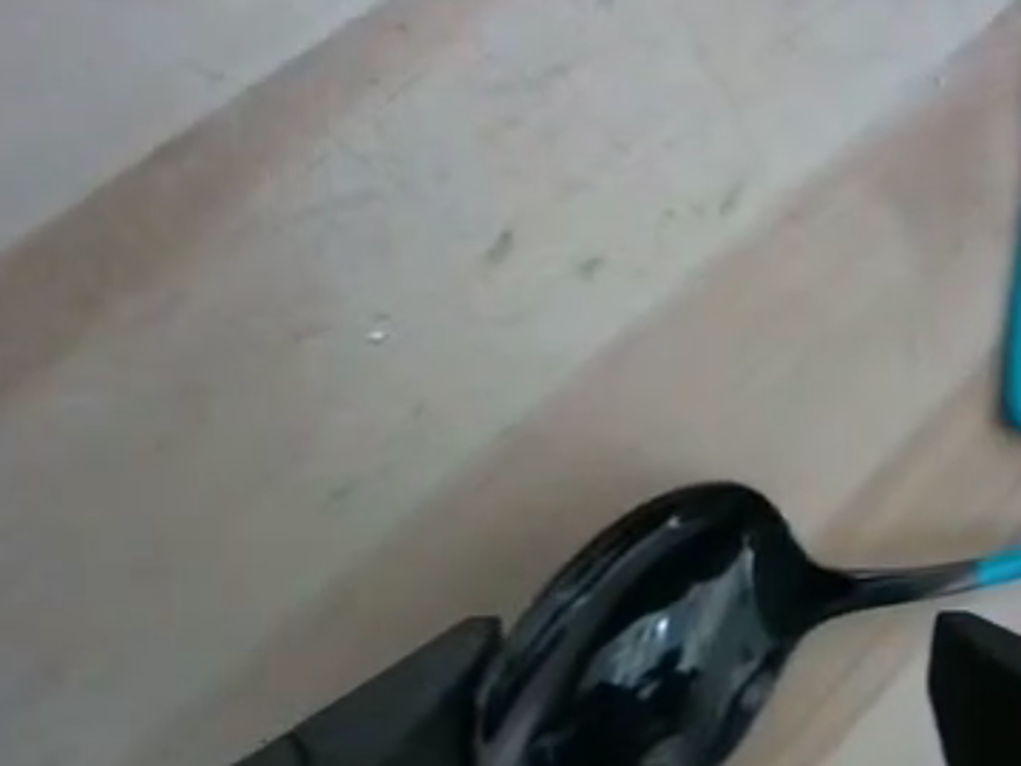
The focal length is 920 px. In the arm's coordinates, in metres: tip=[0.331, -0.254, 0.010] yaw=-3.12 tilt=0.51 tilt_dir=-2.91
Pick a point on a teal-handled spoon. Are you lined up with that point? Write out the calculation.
Teal-handled spoon: at (659, 653)
Where the gripper would land: (722, 651)
Gap right in the picture ~ -0.009 m
Gap up in the picture ~ 0.002 m
Picture right, in the arm's axes = (cos(yaw), sin(yaw)) = (cos(-3.12), sin(-3.12)) = (-1.000, -0.022)
Picture up, in the arm's axes = (-sin(yaw), cos(yaw)) = (0.022, -1.000)
Move = gap right * picture right + gap up * picture up = -0.009 * (-1.000, -0.022) + 0.002 * (0.022, -1.000) = (0.009, -0.002) m
Target = tip + move = (0.331, -0.254) + (0.009, -0.002) = (0.340, -0.256) m
Distance to move = sqrt(0.009**2 + (-0.002)**2) = 0.009 m
Lined up (within 0.02 m)? 0.009 < 0.02, so yes
